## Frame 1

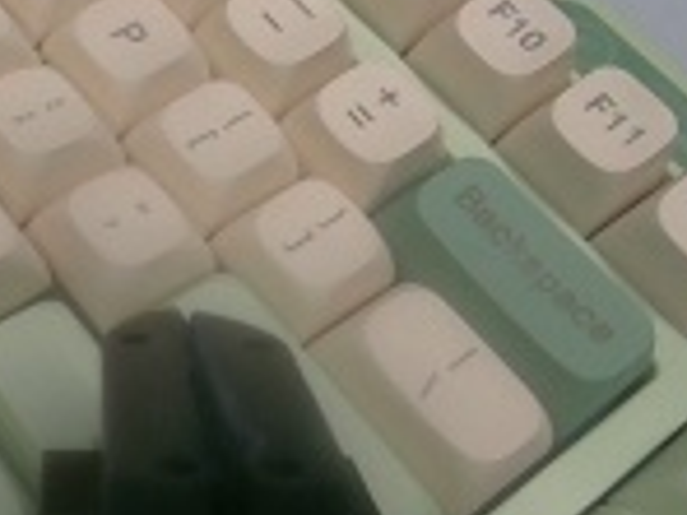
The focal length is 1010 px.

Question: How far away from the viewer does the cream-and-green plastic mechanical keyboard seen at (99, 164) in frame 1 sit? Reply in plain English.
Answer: Estimated at 0.125 meters.

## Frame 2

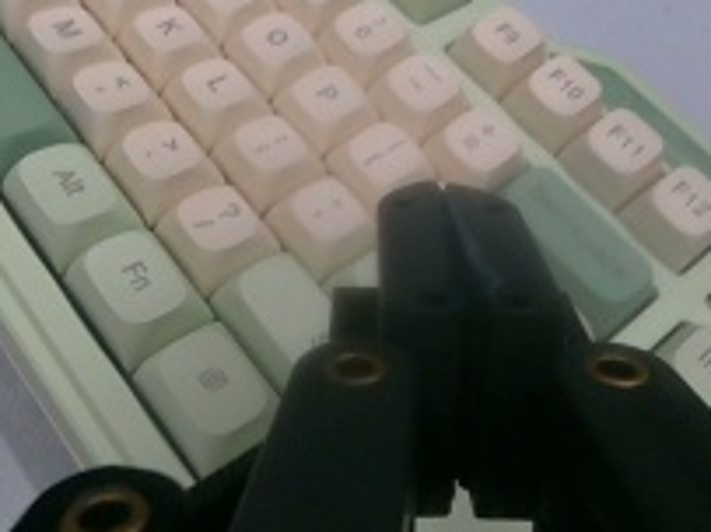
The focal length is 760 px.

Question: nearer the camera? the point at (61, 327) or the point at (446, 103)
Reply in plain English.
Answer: the point at (61, 327)

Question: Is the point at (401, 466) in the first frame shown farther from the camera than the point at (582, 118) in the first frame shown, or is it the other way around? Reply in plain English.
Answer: I'd go with the point at (582, 118) in the first frame shown.

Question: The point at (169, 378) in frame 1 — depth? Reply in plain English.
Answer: Maybe 0.087 meters.

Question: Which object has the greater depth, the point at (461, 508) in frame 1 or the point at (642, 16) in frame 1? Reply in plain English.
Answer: The point at (642, 16) in frame 1 is deeper.

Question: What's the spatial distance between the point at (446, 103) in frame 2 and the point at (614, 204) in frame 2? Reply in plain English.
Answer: roughly 0.042 meters

